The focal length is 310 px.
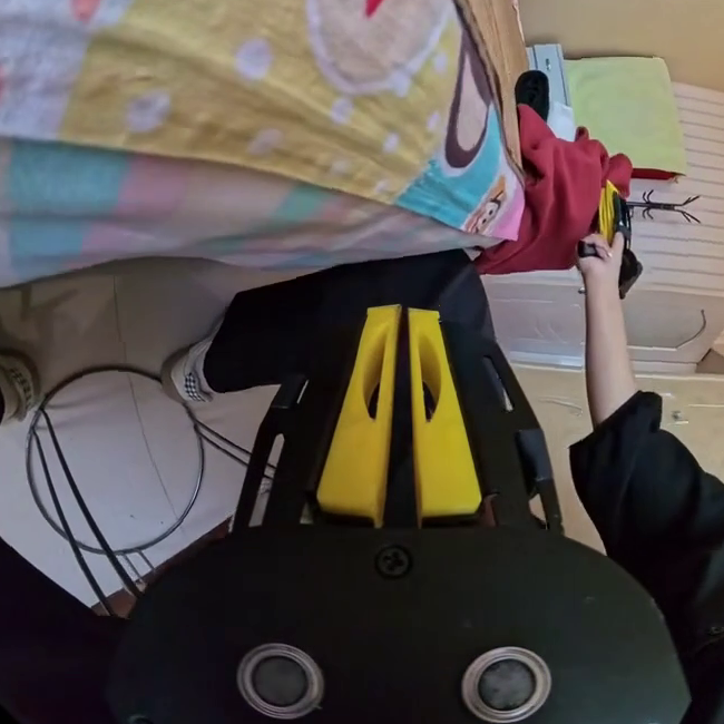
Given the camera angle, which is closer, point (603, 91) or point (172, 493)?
point (172, 493)

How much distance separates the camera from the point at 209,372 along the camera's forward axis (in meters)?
0.79

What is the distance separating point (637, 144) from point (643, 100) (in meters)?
0.41

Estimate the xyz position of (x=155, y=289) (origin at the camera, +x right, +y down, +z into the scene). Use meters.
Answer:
(-0.603, -0.186, 0.791)

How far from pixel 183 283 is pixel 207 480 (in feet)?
2.19

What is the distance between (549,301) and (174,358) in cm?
233.3

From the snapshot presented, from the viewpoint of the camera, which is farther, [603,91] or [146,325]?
[603,91]

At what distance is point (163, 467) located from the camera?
885mm

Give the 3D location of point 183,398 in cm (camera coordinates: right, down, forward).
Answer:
(-52.1, 11.7, 84.8)

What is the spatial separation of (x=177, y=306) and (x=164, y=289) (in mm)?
67

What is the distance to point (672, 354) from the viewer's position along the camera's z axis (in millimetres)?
1917

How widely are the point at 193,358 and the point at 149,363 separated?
149mm

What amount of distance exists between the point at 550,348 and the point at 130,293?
9.584ft

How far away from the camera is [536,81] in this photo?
42.6 centimetres

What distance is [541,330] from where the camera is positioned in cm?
235.1

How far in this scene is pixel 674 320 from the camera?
1.64 m

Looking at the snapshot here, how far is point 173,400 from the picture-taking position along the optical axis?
35.00 inches

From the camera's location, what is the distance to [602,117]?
1.43 metres

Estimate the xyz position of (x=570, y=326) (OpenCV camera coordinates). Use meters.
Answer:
(1.679, -0.243, 2.162)

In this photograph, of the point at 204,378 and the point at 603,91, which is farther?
the point at 603,91

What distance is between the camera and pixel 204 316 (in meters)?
0.93
